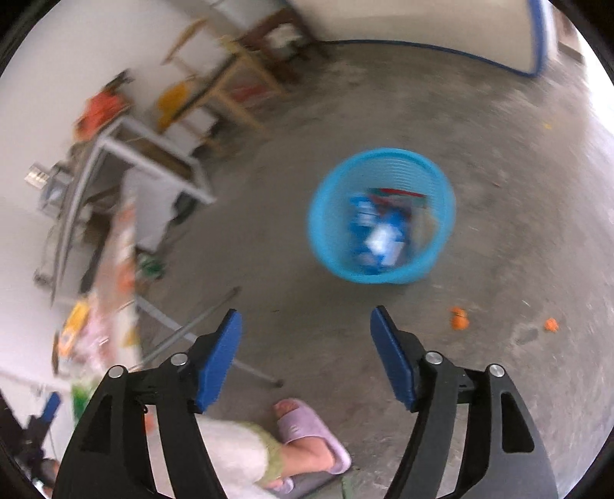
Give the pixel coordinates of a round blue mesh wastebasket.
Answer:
[382, 215]

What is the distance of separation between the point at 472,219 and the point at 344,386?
1.644ft

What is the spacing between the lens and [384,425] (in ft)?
1.352

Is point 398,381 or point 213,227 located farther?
point 213,227

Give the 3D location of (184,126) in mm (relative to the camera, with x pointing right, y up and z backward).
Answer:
(-634, 676, -1001)

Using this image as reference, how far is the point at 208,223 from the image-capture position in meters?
1.113

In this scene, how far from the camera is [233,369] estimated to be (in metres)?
0.724

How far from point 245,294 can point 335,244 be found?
462 mm

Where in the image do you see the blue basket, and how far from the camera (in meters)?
(384, 161), 0.403 meters

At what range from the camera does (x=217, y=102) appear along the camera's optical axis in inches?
45.71

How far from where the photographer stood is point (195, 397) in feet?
0.196

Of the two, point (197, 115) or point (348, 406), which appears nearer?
point (348, 406)

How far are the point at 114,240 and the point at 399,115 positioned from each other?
879 mm

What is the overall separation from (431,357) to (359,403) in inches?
20.25

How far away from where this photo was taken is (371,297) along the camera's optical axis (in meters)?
0.540

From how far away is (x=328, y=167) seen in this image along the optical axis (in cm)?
75.6

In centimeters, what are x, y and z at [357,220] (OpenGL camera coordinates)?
(10.0, 6.1, -43.0)

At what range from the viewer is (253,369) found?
0.651 meters
